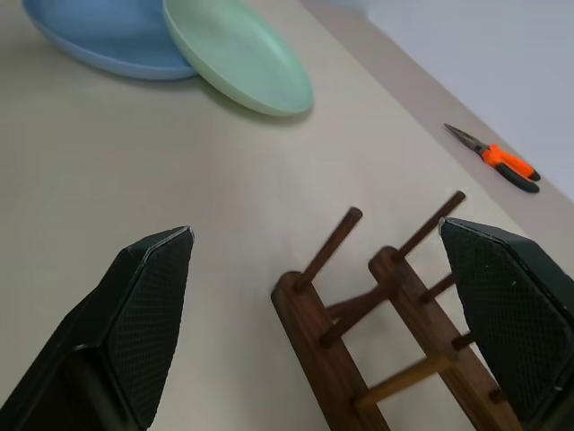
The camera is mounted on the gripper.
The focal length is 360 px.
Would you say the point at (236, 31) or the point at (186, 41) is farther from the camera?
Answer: The point at (236, 31) is farther.
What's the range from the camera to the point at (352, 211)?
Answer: Estimated at 0.169 meters.
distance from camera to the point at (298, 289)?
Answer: Around 0.218 meters.
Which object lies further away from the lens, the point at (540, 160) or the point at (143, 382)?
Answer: The point at (540, 160) is further.
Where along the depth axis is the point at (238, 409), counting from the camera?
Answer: Estimated at 0.183 meters.
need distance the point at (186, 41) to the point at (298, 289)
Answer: I get 0.258 meters.
